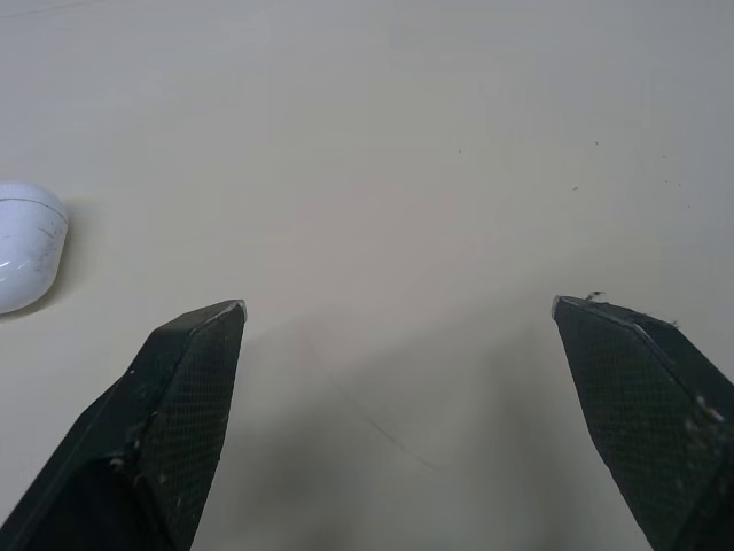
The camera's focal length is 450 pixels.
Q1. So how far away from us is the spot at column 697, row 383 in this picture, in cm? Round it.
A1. Approximately 6 cm.

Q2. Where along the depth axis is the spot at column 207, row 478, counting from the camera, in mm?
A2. The depth is 75 mm.

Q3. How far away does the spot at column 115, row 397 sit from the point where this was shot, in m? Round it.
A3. 0.06 m from the camera.

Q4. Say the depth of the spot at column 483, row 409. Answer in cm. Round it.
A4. Around 12 cm.

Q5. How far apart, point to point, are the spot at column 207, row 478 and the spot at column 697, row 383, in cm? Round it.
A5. My estimate is 8 cm.

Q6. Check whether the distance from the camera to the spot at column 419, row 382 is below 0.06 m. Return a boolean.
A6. False

